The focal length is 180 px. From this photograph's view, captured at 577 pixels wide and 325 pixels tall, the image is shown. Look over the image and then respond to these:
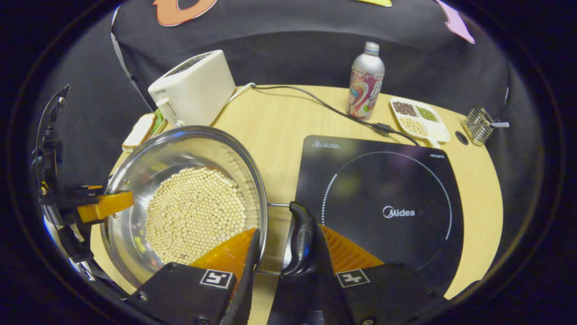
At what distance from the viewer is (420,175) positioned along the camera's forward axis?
20.8cm

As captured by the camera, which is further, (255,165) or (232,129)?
(232,129)

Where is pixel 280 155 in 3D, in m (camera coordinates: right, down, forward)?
(-0.015, -0.015, 0.326)

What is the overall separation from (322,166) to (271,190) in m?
0.097

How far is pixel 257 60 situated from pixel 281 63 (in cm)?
8.6

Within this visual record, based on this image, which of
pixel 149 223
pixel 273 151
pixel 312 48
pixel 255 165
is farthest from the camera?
pixel 312 48

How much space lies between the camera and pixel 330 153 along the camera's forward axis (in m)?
0.257

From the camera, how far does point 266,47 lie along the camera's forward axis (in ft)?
1.460

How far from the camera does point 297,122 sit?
37.9 cm

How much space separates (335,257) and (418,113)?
18.14 inches

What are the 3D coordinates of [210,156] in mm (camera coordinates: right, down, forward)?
(-115, -10, 236)

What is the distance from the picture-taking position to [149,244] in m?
0.175

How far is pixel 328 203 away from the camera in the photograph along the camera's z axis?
0.687 ft

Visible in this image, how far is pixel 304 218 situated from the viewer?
15.6cm

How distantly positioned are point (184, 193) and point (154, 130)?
0.309 m

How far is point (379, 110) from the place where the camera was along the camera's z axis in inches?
15.00

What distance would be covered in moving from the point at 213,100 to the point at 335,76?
16.00 inches

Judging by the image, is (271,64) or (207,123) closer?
(207,123)

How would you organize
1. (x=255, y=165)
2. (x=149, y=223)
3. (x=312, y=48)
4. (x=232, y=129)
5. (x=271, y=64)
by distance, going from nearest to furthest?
1. (x=255, y=165)
2. (x=149, y=223)
3. (x=232, y=129)
4. (x=312, y=48)
5. (x=271, y=64)

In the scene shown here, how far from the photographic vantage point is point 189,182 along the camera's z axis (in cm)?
24.1

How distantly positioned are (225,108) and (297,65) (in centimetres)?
29.3

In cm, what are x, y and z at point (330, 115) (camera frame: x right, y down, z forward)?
(10.1, -12.5, 38.5)

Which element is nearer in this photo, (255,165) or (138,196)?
(255,165)
